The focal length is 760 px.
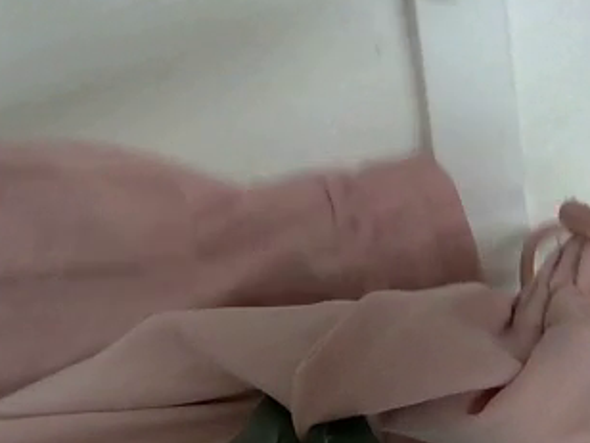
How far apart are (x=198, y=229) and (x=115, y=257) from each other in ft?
0.096

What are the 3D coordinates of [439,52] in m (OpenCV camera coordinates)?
(0.048, -0.055, 0.253)

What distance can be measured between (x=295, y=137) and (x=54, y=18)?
0.301 ft

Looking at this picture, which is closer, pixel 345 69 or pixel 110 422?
pixel 110 422

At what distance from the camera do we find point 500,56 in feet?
0.832

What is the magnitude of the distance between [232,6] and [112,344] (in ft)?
0.398

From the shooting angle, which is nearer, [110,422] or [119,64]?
[110,422]

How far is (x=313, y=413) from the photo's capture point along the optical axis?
0.113 metres

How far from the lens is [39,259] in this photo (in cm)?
25.7

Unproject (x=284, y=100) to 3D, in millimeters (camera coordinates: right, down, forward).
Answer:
(-3, -42, 274)

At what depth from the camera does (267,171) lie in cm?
27.9

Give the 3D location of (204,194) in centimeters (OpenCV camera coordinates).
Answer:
(-3.0, -0.8, 25.5)

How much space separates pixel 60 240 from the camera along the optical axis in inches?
10.08

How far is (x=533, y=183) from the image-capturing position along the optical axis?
0.888 feet

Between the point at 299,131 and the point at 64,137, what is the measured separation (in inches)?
3.31

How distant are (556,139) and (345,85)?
0.257 feet

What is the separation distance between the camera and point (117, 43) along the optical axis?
272 millimetres

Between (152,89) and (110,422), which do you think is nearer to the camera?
(110,422)

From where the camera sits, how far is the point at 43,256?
257 millimetres

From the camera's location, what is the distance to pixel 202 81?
274mm

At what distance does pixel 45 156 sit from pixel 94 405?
3.35 inches
